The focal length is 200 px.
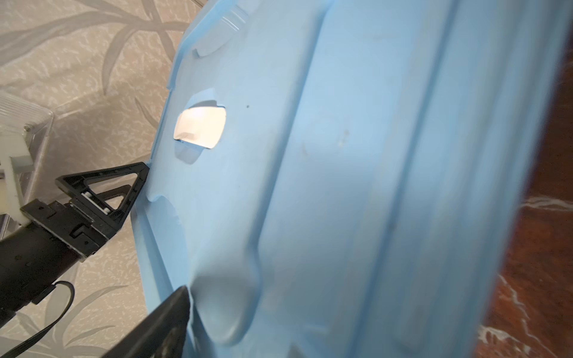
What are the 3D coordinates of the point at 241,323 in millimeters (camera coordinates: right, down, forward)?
(-17, 60, 90)

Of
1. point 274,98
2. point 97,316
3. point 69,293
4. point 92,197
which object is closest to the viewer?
point 274,98

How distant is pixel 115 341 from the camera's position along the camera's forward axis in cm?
57.9

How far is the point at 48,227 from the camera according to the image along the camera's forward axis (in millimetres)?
186

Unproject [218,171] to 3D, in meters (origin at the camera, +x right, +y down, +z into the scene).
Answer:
(-0.033, -0.004, 0.110)

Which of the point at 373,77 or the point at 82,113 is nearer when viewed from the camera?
the point at 373,77

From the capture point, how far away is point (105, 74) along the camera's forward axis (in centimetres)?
38.2

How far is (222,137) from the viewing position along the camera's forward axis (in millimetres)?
116

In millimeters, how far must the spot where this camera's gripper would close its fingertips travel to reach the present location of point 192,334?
47

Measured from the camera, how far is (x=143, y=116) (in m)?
0.434

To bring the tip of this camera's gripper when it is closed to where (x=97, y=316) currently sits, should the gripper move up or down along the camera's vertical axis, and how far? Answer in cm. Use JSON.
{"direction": "down", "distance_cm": 28.4}

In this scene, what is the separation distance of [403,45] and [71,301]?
0.732 meters

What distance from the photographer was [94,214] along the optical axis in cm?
19.9

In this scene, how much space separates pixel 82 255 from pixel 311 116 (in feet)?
0.923

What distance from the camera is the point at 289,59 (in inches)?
3.30

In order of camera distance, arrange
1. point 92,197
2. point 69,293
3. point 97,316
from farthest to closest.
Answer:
point 97,316 → point 69,293 → point 92,197

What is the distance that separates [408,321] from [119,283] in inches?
27.02

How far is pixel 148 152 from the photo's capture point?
1.513 ft

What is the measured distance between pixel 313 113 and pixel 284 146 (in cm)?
1.5

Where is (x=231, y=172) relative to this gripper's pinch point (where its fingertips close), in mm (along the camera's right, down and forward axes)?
(-22, -54, 5)

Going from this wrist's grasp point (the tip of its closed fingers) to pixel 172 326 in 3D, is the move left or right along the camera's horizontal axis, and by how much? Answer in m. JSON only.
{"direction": "left", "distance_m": 0.040}

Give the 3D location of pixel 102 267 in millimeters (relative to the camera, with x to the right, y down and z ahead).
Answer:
(-433, 200, 495)

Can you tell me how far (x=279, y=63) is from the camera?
3.49 inches

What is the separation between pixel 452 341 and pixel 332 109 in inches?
2.94

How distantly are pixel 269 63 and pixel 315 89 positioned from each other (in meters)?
0.037

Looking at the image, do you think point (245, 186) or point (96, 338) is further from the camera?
point (96, 338)

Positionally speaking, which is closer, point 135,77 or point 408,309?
point 408,309
